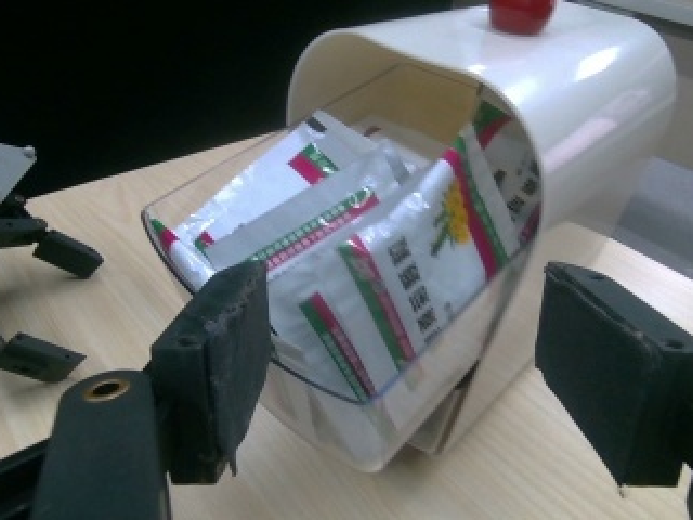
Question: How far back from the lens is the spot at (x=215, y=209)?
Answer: approx. 0.190 metres

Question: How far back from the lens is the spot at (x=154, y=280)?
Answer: approx. 0.365 metres

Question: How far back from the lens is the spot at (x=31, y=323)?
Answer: approx. 0.322 metres

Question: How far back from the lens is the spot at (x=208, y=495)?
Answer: approx. 0.245 metres

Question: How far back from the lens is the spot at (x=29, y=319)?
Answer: approx. 0.325 metres

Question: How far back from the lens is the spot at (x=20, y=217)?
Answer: approx. 0.331 metres

